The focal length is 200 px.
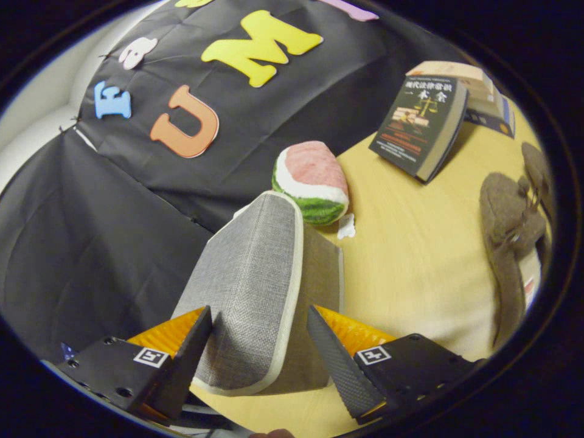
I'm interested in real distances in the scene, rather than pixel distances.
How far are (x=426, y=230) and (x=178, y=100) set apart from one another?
2.982 ft

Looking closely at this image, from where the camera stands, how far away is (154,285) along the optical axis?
70.8 cm

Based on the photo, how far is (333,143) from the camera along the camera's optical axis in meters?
0.633

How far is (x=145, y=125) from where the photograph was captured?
613 millimetres

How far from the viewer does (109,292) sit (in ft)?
1.761

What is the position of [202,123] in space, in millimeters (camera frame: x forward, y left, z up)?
(620, 331, 432)

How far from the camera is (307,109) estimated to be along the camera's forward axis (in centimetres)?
55.7

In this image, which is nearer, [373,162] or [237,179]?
[373,162]

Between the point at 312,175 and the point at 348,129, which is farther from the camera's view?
the point at 348,129

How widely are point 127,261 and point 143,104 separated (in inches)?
33.81

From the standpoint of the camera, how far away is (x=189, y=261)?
2.813 feet

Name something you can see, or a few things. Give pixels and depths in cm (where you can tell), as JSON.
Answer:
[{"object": "plush watermelon slice", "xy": [311, 182], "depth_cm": 34.2}, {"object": "dark book", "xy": [418, 124]}, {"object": "small white scrap", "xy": [346, 226], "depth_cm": 37.0}, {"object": "grey fabric storage box", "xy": [323, 267], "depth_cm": 26.2}]

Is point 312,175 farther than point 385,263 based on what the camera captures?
Yes

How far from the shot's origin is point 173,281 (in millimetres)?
774

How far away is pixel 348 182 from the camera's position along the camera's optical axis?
1.543 feet

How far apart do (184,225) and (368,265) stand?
0.908 metres

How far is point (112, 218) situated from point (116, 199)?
11.7 cm

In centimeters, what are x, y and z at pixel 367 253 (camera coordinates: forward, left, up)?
(29.9, -12.5, -6.3)
